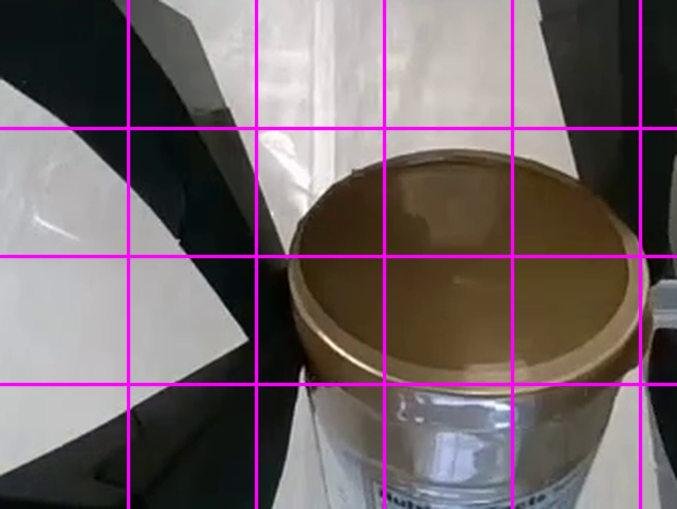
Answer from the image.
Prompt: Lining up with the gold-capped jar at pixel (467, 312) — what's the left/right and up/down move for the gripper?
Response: 0.1 inches to the left and 0.4 inches up

